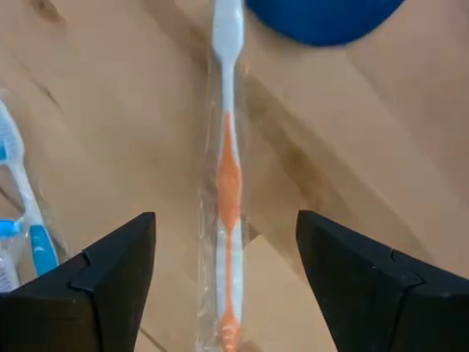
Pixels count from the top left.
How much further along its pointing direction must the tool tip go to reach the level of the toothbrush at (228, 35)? Around 66 mm to go.
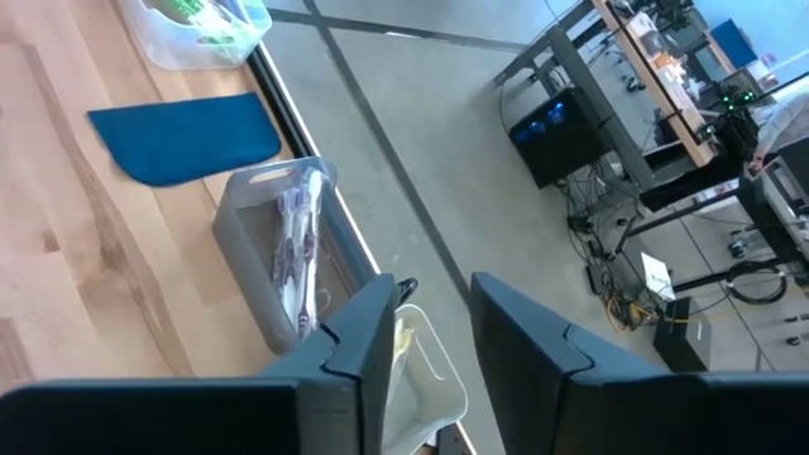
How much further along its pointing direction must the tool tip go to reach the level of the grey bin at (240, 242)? Around 289 mm to go.
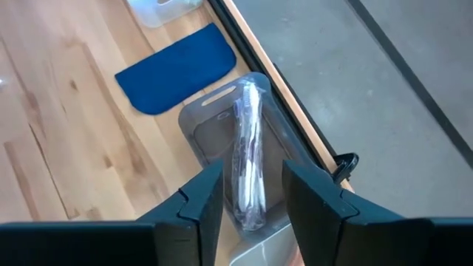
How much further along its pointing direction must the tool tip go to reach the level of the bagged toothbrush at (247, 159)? Around 206 mm to go.
